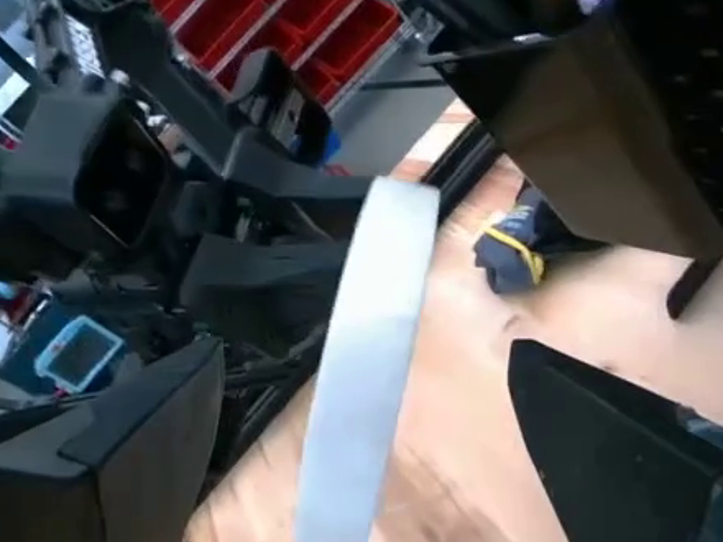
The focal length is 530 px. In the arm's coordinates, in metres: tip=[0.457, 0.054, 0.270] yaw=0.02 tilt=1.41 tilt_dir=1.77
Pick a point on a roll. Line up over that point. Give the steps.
Roll: at (363, 327)
Going straight down, the gripper lands: below the picture
Error right in the picture ≈ -0.002 m
Error up in the picture ≈ 0.011 m
Picture right, in the arm's axes = (cos(yaw), sin(yaw)) = (cos(0.02), sin(0.02)) = (1.000, 0.020)
Picture up, in the arm's axes = (-sin(yaw), cos(yaw)) = (-0.020, 1.000)
Move = error right · picture right + error up · picture up = -0.002 · (1.000, 0.020) + 0.011 · (-0.020, 1.000) = (-0.002, 0.011) m
Target = tip + move = (0.457, 0.054) + (-0.002, 0.011) = (0.455, 0.065) m
Distance to move = √((-0.002)² + 0.011²) = 0.011 m
Already lined up (within 0.02 m)? 0.011 < 0.02, so yes
